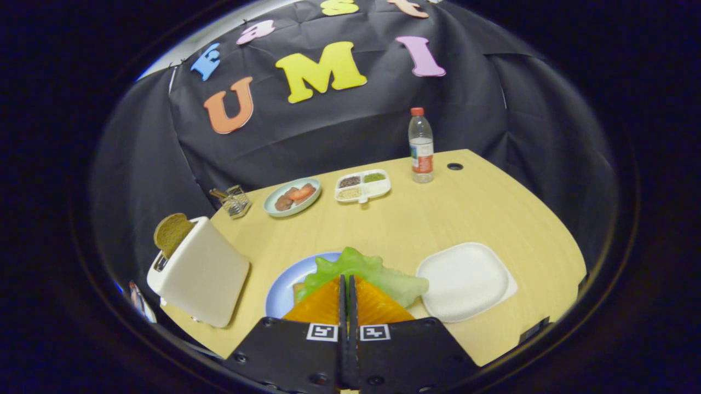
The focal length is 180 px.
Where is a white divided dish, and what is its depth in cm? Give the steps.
Pixel: (362, 186)
Endpoints: (334, 193), (390, 182)
Apparent size = sqrt((390 - 334)**2 + (193 - 182)**2) = 57 px
True size ~ 16.6 cm
Distance from the camera = focal length * true size / apparent size = 180 * 16.6 / 57 = 52.4 cm
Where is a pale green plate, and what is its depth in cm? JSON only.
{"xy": [274, 210], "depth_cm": 51.9}
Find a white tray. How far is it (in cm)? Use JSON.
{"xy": [465, 280], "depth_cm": 20.0}
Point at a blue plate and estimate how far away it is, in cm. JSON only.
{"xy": [285, 287], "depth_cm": 24.3}
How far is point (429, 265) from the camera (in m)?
0.248
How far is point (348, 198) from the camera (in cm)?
46.6
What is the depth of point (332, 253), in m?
0.285
